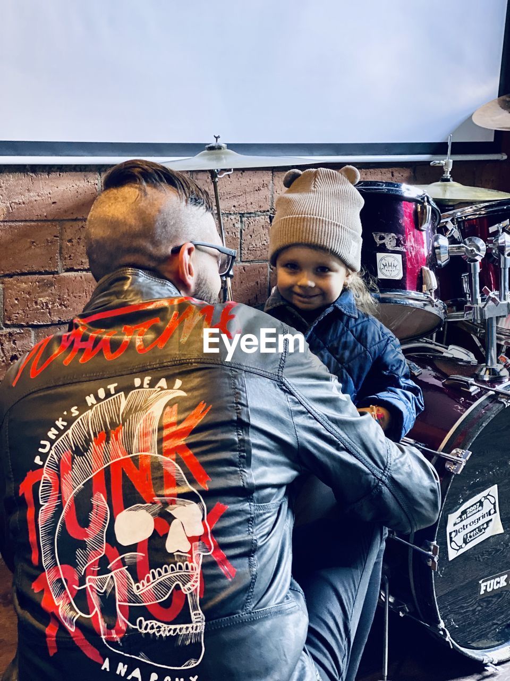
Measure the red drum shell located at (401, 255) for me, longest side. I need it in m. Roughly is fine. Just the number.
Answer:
0.4
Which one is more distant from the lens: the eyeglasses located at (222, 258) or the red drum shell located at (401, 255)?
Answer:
red drum shell
